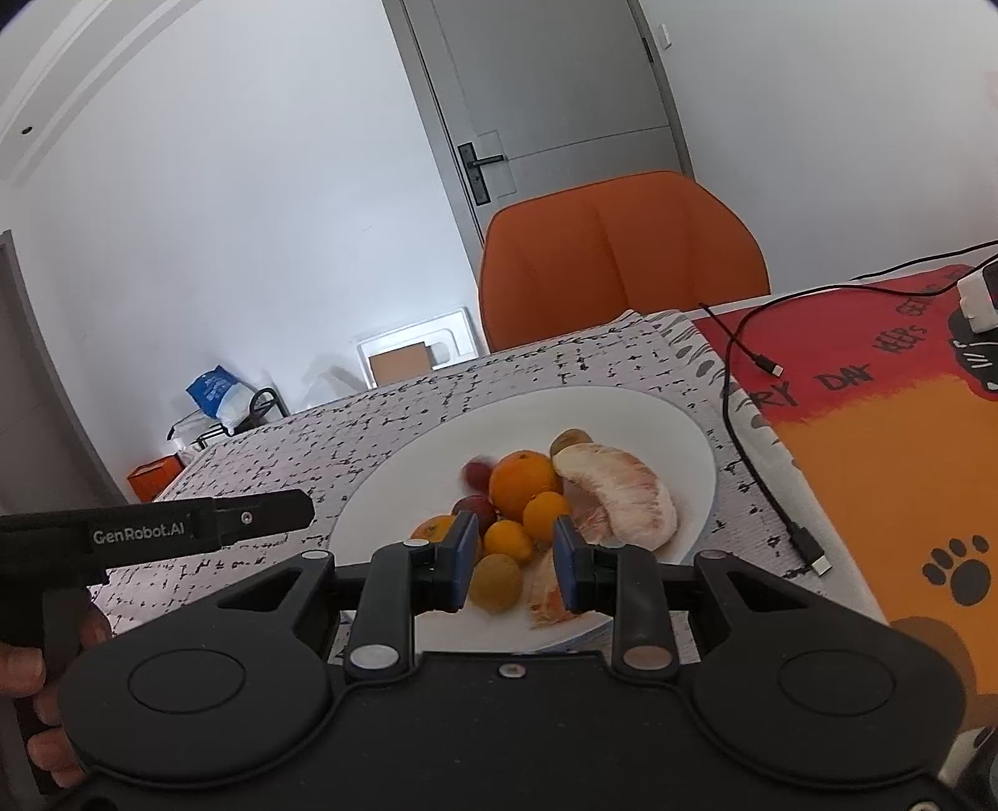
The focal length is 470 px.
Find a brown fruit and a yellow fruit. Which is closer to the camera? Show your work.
Brown fruit: pixel (569, 440), depth ≈ 26.9 cm
Yellow fruit: pixel (496, 581), depth ≈ 19.8 cm
Depths: 19.8 < 26.9
Closer to the camera: yellow fruit
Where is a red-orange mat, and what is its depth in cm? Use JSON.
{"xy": [874, 437], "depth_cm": 22.6}
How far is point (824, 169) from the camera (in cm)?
70.9
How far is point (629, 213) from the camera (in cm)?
72.4
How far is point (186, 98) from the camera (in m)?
1.284
